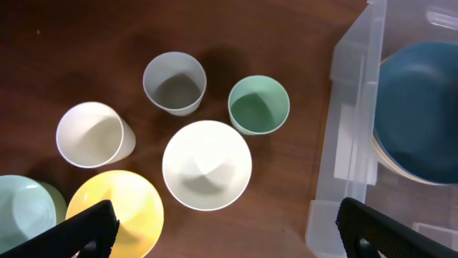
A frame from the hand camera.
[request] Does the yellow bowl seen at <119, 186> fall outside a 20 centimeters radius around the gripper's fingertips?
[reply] Yes.
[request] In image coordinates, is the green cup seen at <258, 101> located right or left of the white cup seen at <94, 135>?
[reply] right
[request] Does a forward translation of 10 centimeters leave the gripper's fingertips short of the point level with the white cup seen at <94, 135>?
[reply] Yes.
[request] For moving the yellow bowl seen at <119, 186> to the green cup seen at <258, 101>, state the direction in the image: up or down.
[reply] up
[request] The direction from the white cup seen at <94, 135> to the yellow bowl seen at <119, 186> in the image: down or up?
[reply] down
